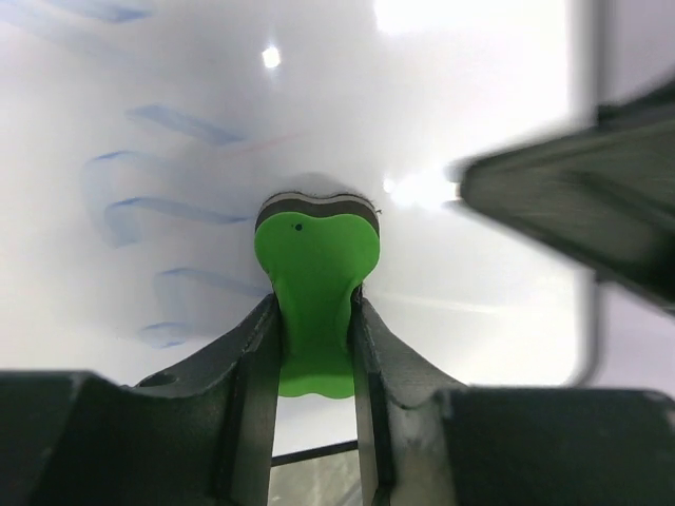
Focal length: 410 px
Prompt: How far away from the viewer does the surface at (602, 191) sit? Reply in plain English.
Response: 12.0 centimeters from the camera.

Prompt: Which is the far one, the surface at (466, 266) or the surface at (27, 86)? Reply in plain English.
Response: I'd go with the surface at (466, 266).

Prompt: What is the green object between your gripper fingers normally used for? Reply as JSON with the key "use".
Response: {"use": "wiping marker off a whiteboard"}

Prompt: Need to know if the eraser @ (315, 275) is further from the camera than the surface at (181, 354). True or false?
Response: False.

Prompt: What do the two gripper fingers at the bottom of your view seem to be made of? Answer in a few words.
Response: Dark plastic

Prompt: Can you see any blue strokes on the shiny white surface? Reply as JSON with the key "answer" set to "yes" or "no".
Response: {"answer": "yes"}

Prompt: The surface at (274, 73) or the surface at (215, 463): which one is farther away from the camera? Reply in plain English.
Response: It would be the surface at (274, 73).

